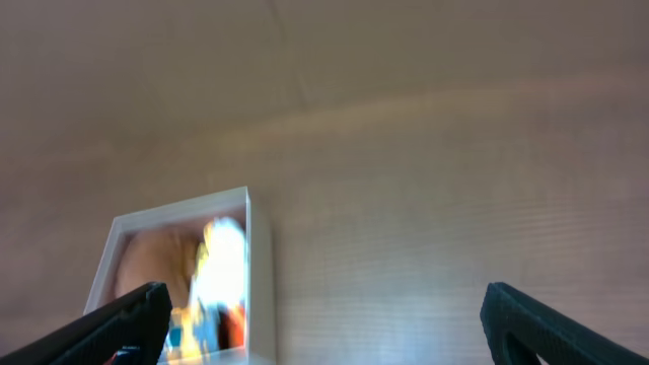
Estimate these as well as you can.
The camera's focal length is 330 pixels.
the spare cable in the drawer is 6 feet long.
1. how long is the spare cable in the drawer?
the spare cable is 6 feet long.
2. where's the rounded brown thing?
inside the grey bin
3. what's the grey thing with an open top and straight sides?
a box or bin
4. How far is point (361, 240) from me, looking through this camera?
44.4 centimetres
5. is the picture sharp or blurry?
pretty blurry
